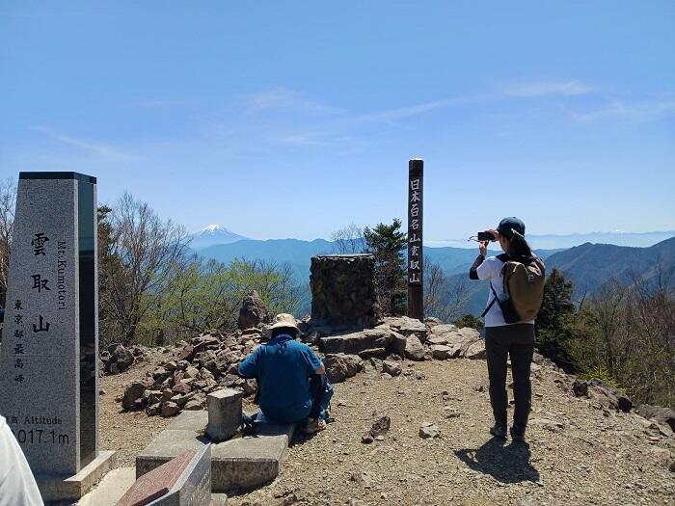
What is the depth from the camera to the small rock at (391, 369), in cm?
864.1
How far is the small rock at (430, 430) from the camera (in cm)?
592.0
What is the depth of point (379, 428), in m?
6.066
